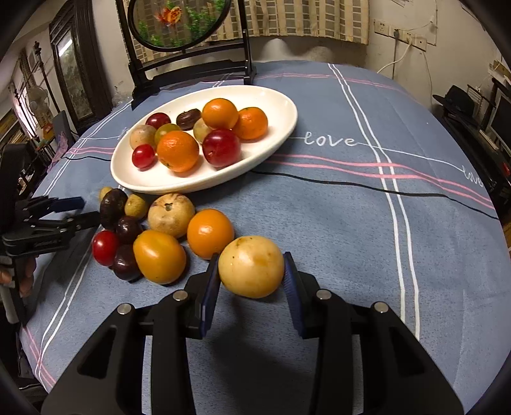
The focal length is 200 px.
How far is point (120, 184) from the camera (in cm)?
17.0
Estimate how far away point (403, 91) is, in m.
0.323
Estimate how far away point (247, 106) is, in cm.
28.1
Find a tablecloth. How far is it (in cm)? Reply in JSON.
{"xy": [351, 239], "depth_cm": 13.9}
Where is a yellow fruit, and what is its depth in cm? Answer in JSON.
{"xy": [251, 267], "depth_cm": 9.5}
